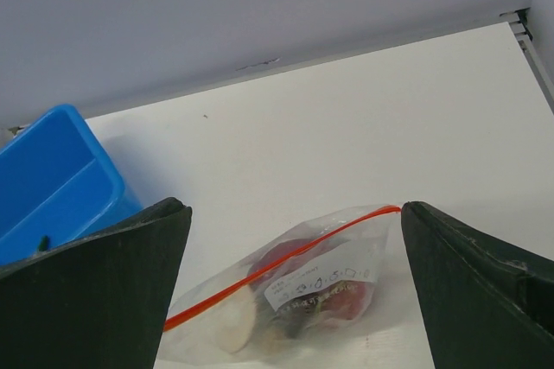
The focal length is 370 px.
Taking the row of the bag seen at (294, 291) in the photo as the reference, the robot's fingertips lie above it.
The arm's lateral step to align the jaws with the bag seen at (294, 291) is 4 mm to the left.
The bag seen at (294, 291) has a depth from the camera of 367 mm.
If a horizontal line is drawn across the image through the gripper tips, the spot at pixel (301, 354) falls below it.
